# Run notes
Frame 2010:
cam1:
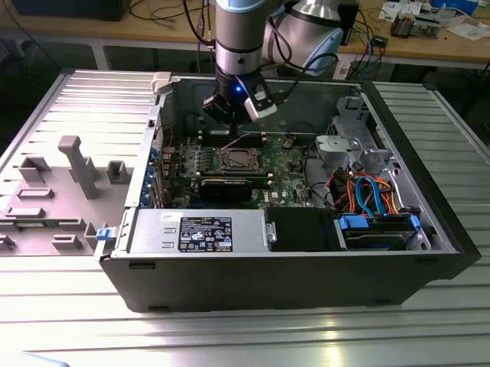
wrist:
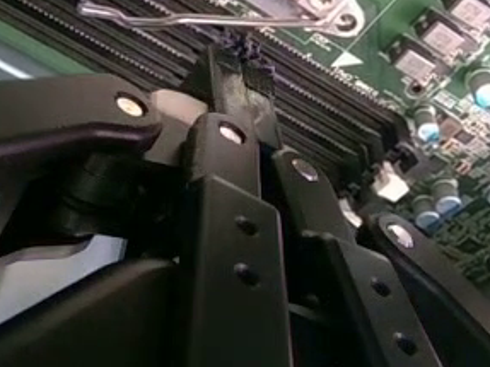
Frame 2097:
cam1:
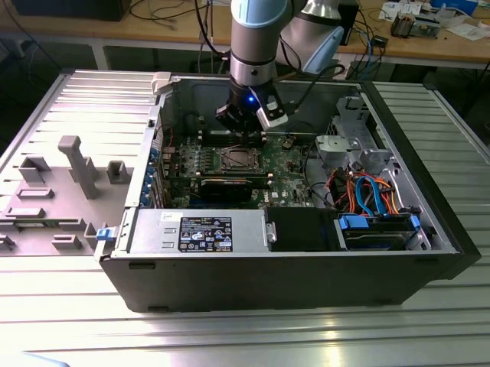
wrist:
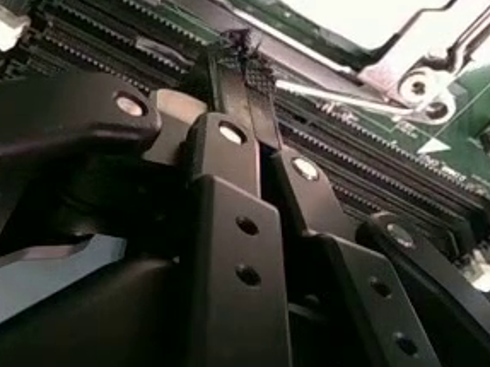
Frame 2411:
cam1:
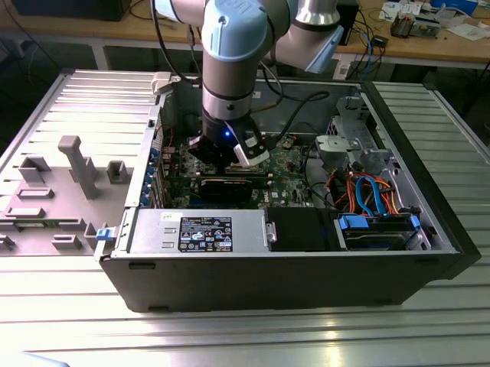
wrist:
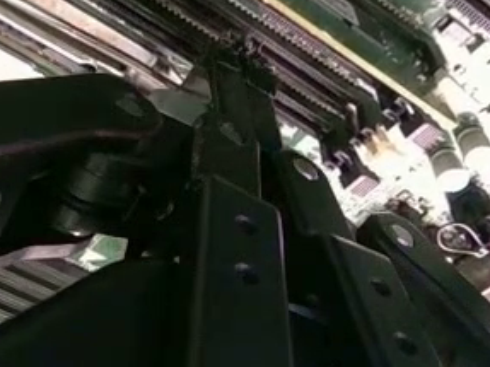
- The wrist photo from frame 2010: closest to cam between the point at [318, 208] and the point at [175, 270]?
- The point at [175, 270].
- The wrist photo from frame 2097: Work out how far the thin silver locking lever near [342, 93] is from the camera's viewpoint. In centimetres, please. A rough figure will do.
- 18 cm.
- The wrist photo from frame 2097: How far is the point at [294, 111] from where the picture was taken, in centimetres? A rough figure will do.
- 18 cm.
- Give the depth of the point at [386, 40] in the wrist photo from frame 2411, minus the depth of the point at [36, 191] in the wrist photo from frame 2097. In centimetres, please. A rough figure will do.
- 5 cm.
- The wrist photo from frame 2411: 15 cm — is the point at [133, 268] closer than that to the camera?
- Yes.
